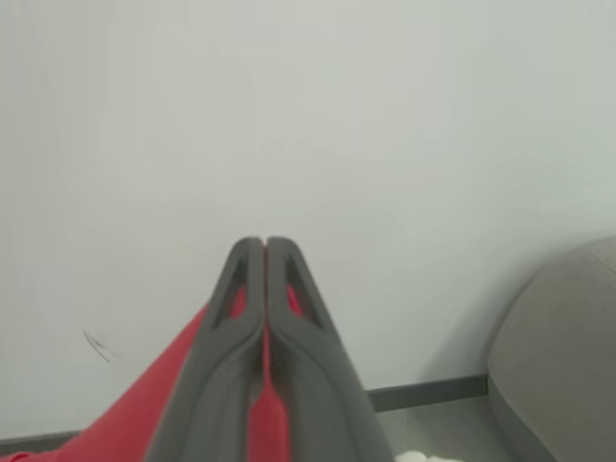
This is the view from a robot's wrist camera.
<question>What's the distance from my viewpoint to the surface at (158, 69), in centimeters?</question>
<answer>40.8 cm.</answer>
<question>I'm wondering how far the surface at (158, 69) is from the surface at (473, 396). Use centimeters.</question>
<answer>71.7 cm.</answer>
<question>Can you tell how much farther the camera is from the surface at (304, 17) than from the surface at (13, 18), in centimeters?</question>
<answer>7.6 cm.</answer>
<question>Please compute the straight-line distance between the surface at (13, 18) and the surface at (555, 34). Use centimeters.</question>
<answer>51.5 cm.</answer>
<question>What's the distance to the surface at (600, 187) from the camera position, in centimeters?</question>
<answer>67.9 cm.</answer>
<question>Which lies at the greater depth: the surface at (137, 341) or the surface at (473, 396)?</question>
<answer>The surface at (473, 396).</answer>
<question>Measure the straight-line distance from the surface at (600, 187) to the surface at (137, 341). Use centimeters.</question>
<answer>61.3 cm.</answer>
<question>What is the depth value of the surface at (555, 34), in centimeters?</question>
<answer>52.3 cm.</answer>
